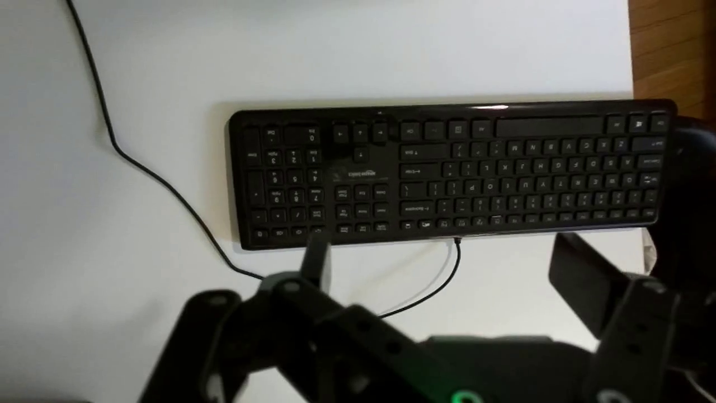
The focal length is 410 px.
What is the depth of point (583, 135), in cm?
41.9
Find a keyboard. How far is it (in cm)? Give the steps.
Position in the image: (376, 174)
Edges: (233, 180), (663, 168)
Span in the image = √((663 - 233)² + (180 - 168)²) = 430 px
Actual span ≈ 44.8 cm
Depth = focal length × actual span / span in the image = 410 × 44.8 / 430 = 42.7 cm
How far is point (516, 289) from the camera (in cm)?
48.8
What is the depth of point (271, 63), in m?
0.380
